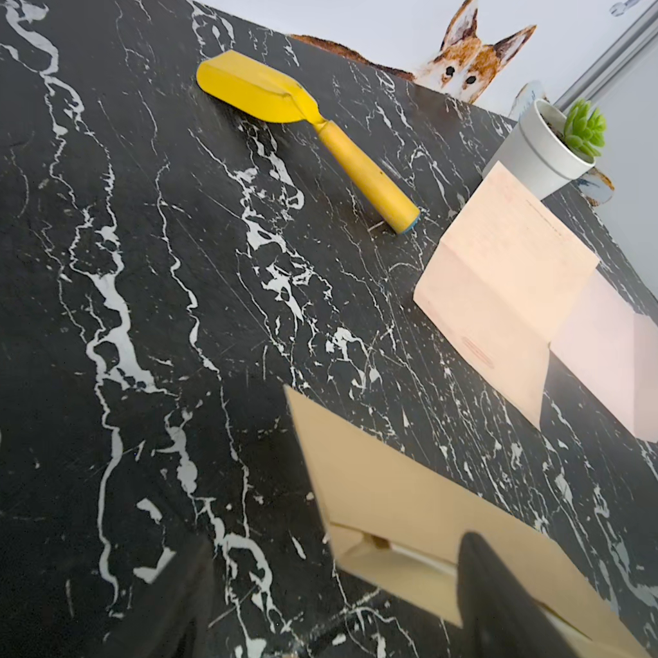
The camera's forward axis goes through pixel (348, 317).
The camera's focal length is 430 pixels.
What is the position of the yellow shovel relative to the gripper's fingertip point, as x, y, z in inches with camera axes x right, y down, z forward? (-3.0, -8.4, 8.8)
How far and in which direction is the brown envelope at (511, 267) from the gripper's fingertips? Give it as x, y, z in inches using camera axes x right, y down, z forward. (6.4, -3.6, 12.2)
